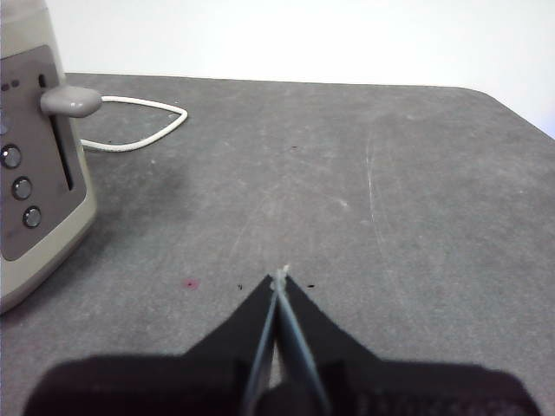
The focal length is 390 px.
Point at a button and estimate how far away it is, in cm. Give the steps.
Pixel: (22, 188)
Edge pixels: (22, 177), (22, 199)
Span in the image = 199 − 177 = 22 px
Physical span ≈ 1.3 cm
Distance from the camera = focal length × physical span ÷ span in the image = 390 × 1.3 ÷ 22 = 23.0 cm
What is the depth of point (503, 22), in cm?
68.2
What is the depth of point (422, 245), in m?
0.338
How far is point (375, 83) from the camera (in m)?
0.742
